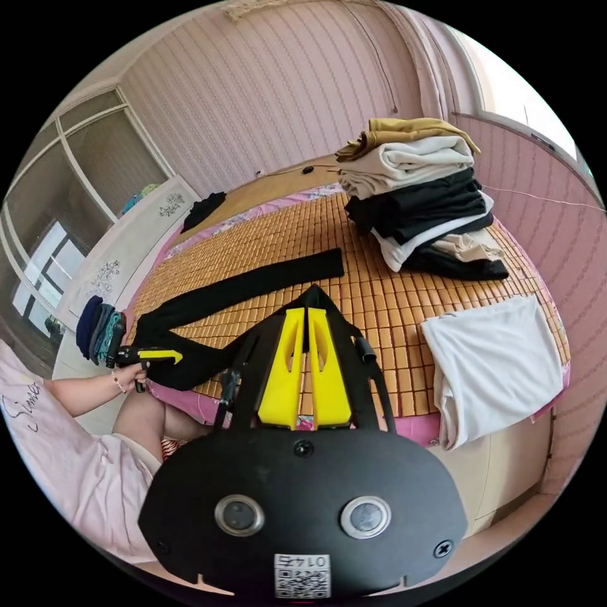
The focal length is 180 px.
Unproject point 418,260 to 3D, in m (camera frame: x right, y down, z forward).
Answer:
(0.236, -0.104, 0.322)

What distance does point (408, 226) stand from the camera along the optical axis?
32.0 cm

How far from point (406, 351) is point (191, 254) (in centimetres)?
116.0

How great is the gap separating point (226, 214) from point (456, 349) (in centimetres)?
146.5

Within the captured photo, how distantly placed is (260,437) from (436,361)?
31.0cm

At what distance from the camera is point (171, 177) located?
134.5cm

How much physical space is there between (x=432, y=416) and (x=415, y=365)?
0.309 ft

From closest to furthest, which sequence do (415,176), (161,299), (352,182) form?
(415,176), (352,182), (161,299)

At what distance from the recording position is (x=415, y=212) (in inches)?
11.97

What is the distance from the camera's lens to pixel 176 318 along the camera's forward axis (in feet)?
1.86

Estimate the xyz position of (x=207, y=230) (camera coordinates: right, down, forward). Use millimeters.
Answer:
(-689, -559, 1072)

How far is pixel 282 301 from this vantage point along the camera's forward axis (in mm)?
455

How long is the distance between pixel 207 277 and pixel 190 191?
1.79m

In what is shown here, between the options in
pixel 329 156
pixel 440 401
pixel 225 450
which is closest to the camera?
pixel 225 450

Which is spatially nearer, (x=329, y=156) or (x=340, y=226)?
(x=340, y=226)

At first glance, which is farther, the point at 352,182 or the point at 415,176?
the point at 352,182

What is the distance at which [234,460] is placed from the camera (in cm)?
3.9

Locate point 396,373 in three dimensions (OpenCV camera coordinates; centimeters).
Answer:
(15.9, 11.0, 27.5)

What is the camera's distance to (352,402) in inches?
2.47

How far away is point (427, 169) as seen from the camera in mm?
240

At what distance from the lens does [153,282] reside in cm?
100.4

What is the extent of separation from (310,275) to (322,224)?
26.1cm

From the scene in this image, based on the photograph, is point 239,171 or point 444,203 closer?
point 444,203
